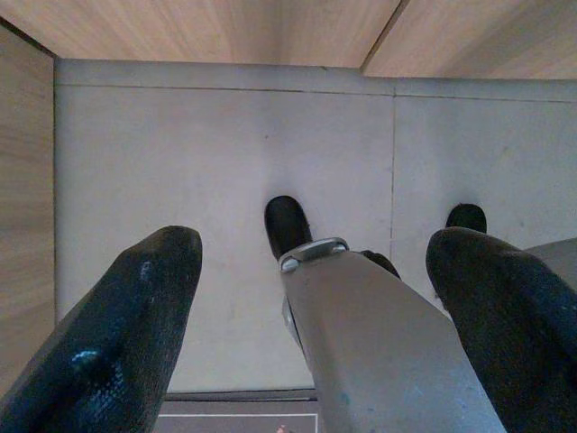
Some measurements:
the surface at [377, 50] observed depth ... 506 mm.
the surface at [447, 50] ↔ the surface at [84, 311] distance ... 562 mm.
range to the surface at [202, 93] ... 622 mm.
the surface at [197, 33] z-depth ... 487 mm.
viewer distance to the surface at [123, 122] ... 621 mm.
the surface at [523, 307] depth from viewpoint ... 66 mm.
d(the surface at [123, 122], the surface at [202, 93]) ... 144 mm.
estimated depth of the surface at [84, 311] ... 61 mm.
